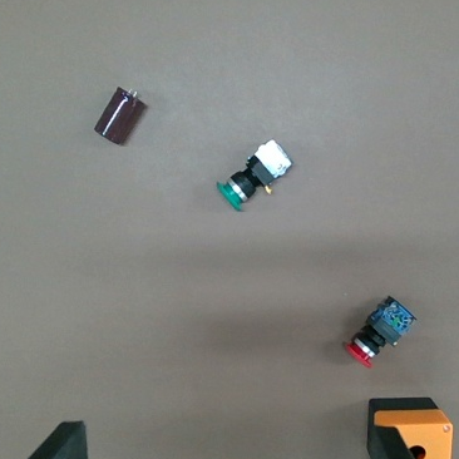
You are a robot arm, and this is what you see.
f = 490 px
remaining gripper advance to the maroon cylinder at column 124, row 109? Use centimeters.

35.0

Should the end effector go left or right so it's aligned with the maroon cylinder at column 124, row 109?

left

